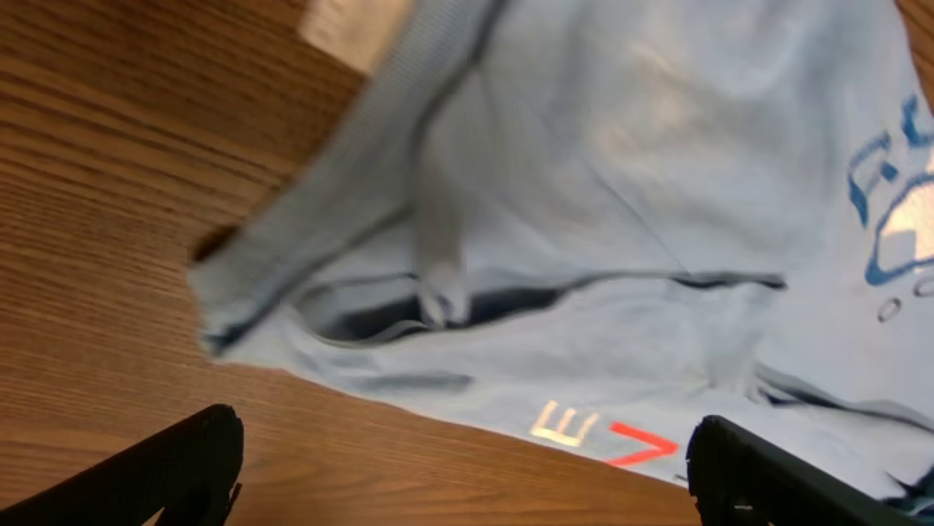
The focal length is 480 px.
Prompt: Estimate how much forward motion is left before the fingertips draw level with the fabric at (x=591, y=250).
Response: roughly 4.0 in

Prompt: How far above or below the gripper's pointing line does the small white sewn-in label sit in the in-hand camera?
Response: up: 2.9 in

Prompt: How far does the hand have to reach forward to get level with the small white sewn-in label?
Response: roughly 3.3 in

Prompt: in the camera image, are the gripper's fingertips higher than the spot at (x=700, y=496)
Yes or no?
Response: yes

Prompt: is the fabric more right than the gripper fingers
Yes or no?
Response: yes

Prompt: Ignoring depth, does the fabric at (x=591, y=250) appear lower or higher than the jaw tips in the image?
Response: higher

